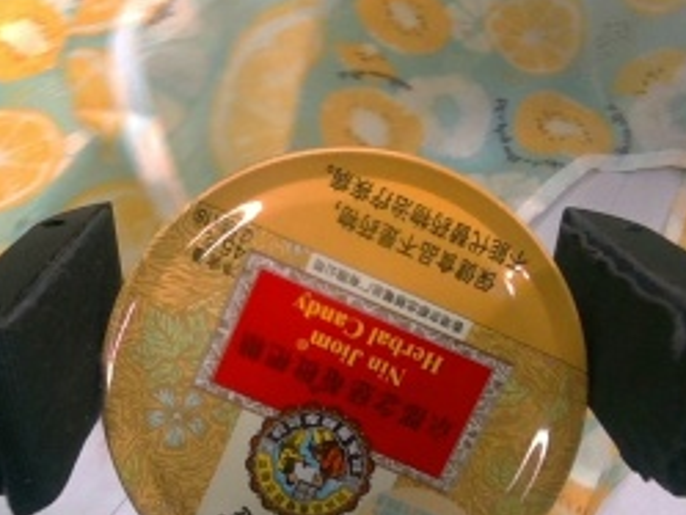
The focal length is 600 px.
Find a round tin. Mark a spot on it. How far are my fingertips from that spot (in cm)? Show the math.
Where the fingertips would meet: at (320, 274), depth ≈ 10.8 cm
Round tin: at (345, 359), depth ≈ 7.8 cm
Ahead = object depth - fingertip depth = 7.8 - 10.8 = -3.0 cm
Right of the fingertips ≈ 0.2 cm
Down from the fingertips ≈ 1.2 cm
Straight-line distance = √(ahead² + right² + down²) = √((-3.0)² + 0.2² + 1.2²) = 3.2 cm
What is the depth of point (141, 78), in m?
0.251
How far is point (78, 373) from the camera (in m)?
0.083
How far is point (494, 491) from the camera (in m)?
0.079
